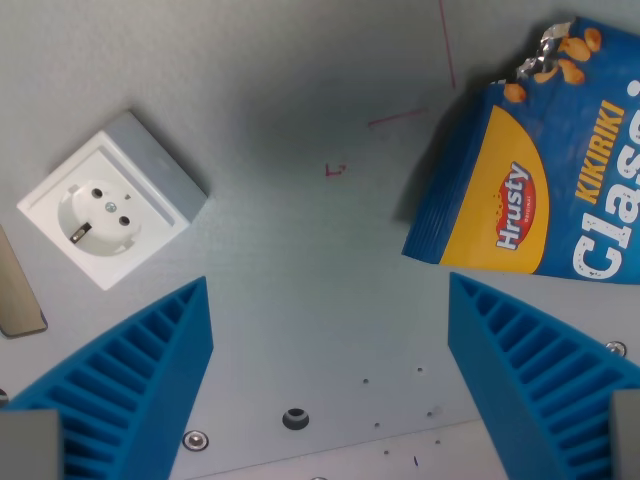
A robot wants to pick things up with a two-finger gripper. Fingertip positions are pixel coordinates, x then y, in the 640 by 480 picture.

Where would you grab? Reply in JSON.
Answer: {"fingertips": [[48, 149], [183, 243]]}

